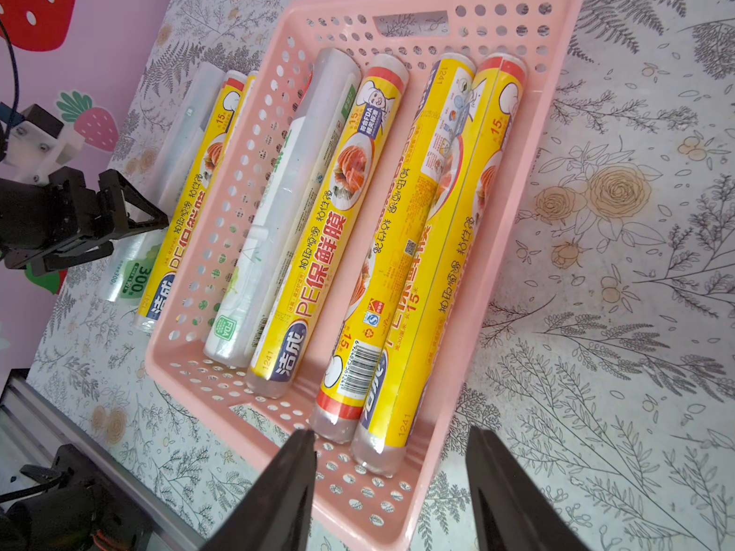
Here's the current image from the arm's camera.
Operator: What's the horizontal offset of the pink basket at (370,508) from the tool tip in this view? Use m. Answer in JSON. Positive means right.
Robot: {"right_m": -0.011}
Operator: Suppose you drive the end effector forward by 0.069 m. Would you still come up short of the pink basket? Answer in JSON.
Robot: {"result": false}
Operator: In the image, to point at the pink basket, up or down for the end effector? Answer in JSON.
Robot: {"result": "down"}
